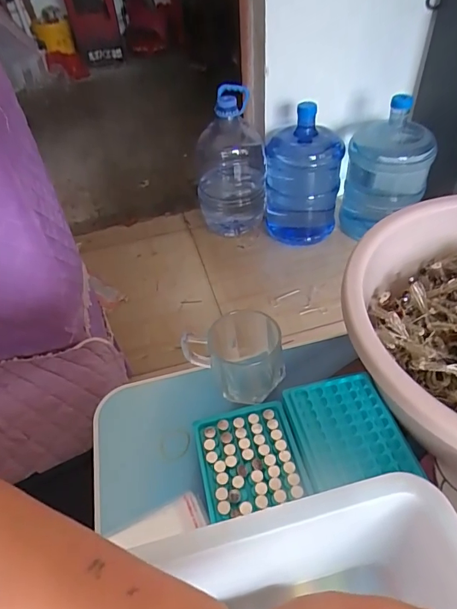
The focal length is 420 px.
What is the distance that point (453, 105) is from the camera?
1287 millimetres

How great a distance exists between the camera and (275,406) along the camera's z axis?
44.1cm

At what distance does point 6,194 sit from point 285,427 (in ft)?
1.412

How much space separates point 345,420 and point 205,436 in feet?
0.452

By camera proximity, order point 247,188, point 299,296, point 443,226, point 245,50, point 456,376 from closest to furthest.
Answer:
point 456,376 < point 443,226 < point 299,296 < point 247,188 < point 245,50

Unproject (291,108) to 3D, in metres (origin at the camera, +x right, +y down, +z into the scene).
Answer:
(0.195, -0.606, 1.310)

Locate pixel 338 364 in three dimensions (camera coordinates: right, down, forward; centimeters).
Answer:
(13.0, 7.1, 50.2)

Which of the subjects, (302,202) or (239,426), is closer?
(239,426)

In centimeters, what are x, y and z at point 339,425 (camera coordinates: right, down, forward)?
(10.5, 11.4, 40.1)

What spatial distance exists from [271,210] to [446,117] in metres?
0.606

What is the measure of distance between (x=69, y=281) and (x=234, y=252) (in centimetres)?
85.1

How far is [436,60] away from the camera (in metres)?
1.226

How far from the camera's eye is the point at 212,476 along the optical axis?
0.398 m

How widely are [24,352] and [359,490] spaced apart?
1.741 ft

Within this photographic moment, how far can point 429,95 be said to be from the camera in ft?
4.347

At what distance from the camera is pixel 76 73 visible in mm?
2225

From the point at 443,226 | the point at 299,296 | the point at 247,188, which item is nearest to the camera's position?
the point at 443,226

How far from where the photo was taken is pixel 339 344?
1.667 ft

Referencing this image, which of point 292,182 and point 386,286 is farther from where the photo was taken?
point 292,182

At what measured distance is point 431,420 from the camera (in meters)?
0.310

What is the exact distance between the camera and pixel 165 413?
20.06 inches

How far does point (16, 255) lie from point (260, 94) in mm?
1239

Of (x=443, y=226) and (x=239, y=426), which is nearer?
(x=239, y=426)
